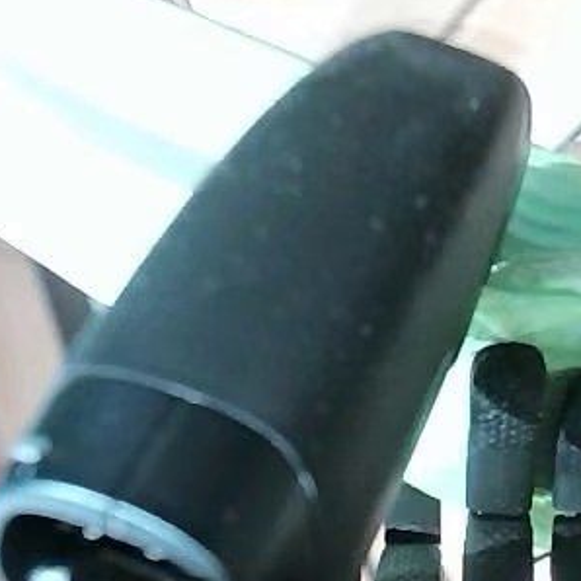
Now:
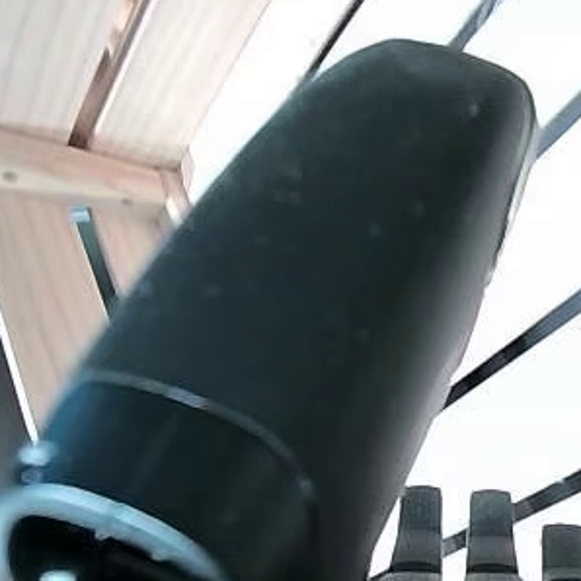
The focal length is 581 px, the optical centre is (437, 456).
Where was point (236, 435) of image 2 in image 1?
on the gripper
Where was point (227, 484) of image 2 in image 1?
on the gripper
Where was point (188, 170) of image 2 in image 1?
hidden
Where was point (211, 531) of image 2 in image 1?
on the gripper
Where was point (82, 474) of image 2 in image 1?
on the gripper
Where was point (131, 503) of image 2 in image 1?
on the gripper
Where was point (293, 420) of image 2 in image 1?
on the gripper
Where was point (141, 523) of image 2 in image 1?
on the gripper
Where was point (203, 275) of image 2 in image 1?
on the gripper
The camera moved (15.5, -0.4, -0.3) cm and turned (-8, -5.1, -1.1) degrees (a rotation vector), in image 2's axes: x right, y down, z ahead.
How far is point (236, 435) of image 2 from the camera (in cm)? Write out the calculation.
Match in image 1: it moves with the camera, so can't triangulate
Depth by eye ≈ 5.5 cm
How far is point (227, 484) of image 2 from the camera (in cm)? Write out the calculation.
Match in image 1: it moves with the camera, so can't triangulate
Depth by eye ≈ 5.4 cm
